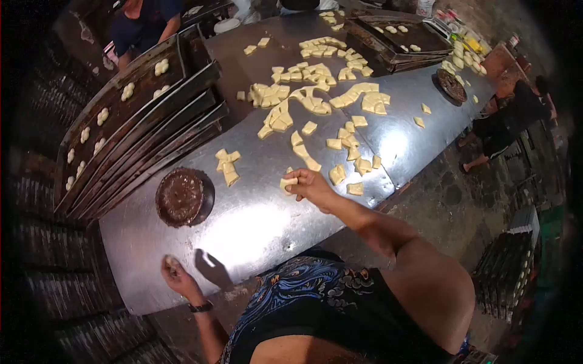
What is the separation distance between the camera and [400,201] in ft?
4.227

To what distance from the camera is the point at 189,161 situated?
1.873 ft

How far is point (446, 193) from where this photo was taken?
4.281 feet

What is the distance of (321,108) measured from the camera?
2.040ft

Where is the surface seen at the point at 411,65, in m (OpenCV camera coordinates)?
(0.581, -0.566, 0.668)

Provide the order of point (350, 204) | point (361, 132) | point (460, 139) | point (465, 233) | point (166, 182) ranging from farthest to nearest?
point (460, 139)
point (465, 233)
point (361, 132)
point (166, 182)
point (350, 204)

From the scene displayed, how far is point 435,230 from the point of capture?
1270mm

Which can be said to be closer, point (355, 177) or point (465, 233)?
point (355, 177)

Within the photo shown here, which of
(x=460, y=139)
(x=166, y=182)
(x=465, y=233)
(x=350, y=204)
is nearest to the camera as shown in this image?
(x=350, y=204)

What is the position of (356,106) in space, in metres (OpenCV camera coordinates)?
(0.229, -0.266, 0.630)

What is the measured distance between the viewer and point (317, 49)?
2.312 feet

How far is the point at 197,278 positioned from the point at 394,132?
0.836 meters

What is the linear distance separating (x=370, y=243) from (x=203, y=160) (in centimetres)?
54.7

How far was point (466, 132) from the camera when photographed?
1342mm

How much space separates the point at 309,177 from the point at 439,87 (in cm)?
92.6

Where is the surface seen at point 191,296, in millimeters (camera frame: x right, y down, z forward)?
(-237, 271, 316)

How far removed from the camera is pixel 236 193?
0.540 m

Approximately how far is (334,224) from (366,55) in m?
0.792

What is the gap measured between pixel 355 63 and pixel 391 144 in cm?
40.9

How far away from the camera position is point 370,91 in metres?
0.646

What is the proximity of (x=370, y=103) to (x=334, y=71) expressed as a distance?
0.668 feet

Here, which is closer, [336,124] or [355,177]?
[355,177]

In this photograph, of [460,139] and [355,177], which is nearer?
[355,177]
